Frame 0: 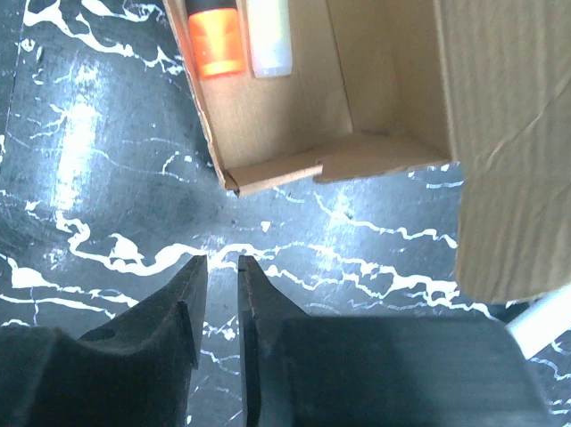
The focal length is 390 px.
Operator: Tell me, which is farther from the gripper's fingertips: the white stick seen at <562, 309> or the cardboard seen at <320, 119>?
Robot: white stick
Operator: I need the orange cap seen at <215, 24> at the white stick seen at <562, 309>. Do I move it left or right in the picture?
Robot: right
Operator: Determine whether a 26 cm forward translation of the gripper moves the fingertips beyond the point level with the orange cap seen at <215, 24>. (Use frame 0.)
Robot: yes
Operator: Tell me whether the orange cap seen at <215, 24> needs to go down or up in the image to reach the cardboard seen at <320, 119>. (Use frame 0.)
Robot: down
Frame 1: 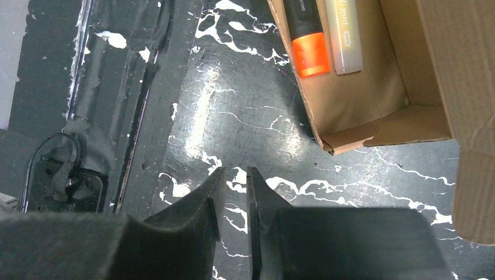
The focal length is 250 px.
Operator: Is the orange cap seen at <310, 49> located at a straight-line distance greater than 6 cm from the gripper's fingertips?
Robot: yes
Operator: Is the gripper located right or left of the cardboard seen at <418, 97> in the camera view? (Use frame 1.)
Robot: left
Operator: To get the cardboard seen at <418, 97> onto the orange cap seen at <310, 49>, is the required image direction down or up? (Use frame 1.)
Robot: up
